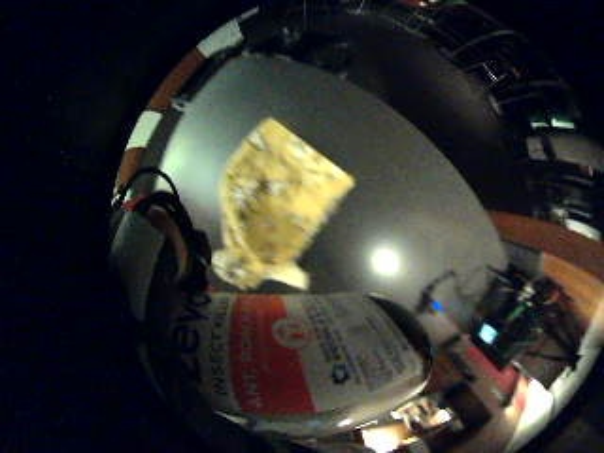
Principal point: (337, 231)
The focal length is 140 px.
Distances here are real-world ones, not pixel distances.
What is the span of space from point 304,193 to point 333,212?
0.078 metres

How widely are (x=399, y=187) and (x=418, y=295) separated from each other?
333 millimetres

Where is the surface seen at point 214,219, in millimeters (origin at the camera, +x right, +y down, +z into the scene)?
(-325, -31, 297)

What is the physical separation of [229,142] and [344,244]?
1.354 feet

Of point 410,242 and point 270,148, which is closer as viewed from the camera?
point 270,148

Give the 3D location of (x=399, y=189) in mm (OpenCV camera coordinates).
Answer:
(151, -103, 328)

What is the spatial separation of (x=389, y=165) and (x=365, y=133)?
10.0 cm

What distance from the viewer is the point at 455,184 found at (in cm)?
33.1

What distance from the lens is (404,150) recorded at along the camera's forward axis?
1.019ft

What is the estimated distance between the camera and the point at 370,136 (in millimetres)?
303

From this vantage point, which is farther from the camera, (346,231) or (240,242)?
(346,231)

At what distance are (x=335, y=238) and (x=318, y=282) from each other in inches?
4.96

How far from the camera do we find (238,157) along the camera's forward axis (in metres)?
0.248

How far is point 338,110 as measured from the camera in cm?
28.7

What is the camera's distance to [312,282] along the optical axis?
1.188ft

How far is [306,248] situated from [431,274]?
377mm

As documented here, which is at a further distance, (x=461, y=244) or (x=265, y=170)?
(x=461, y=244)

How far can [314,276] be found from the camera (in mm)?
359

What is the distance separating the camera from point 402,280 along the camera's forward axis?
375 mm

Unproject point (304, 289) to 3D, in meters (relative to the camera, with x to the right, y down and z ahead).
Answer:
(-0.090, 0.158, 0.366)

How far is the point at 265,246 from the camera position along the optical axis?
27.3 cm
